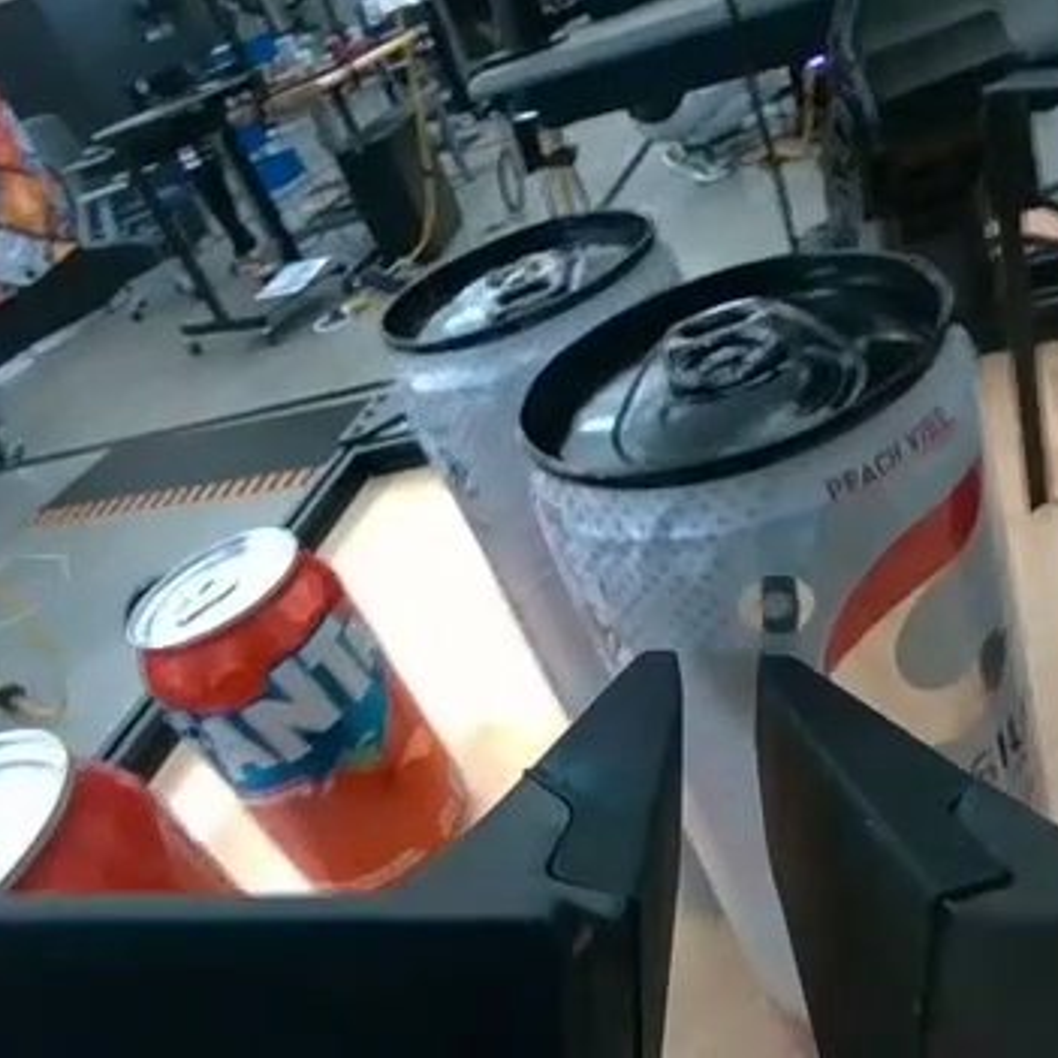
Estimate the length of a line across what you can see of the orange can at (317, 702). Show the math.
True span ≈ 6.0 cm
Opposite edges: (214, 768), (387, 659)
Apparent span = √((387 - 214)² + (768 - 659)²) = 204 px
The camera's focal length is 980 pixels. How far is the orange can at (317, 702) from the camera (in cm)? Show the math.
Depth = focal length × true span / apparent span = 980 × 6.0 / 204 = 28.8 cm
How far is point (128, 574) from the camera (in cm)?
264.5
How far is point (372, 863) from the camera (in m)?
0.323
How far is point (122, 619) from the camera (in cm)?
245.0
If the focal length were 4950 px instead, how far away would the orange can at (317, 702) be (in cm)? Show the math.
Depth = focal length × true span / apparent span = 4950 × 6.0 / 204 = 145.6 cm
